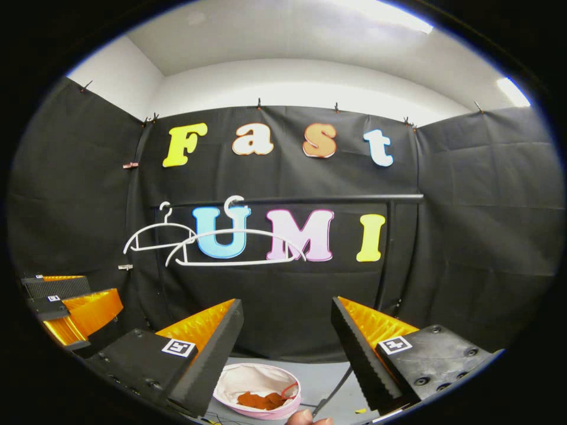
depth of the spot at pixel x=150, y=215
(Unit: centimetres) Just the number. 95.3
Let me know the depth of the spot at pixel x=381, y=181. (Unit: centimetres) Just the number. 105.5
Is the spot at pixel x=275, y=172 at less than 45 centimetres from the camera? no
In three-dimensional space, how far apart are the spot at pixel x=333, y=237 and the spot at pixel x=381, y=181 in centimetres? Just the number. 50.5
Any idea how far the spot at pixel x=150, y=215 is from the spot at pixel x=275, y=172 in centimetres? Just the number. 81.9
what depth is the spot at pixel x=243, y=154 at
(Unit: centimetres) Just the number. 103.2
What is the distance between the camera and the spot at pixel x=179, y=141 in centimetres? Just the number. 100.3
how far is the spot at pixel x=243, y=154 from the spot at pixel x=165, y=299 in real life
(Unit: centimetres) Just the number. 114.3
